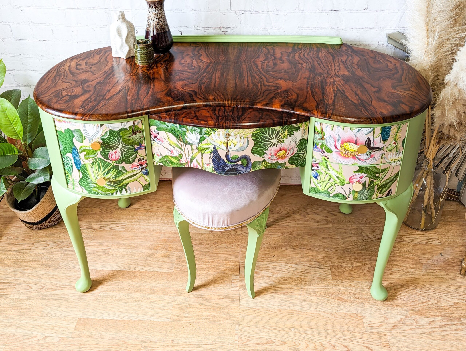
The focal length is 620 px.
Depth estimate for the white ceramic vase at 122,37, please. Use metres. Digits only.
2.09
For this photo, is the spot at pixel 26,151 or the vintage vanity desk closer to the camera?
vintage vanity desk
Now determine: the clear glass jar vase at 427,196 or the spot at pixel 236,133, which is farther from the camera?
clear glass jar vase at 427,196
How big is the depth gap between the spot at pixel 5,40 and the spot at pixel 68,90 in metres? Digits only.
0.45
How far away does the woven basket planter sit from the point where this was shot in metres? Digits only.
2.41
